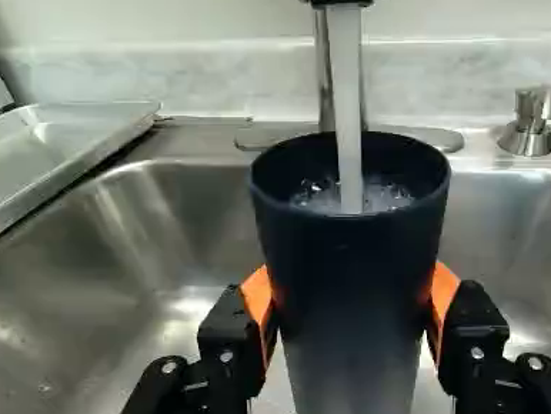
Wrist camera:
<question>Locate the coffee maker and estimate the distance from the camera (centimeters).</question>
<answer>not in view</answer>
<question>Give the 3D distance separating the soap pump at (530, 124) and point (66, 97). Answer in centimeters.</question>
<answer>61.8 cm</answer>
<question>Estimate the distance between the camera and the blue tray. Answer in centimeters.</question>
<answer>not in the image</answer>
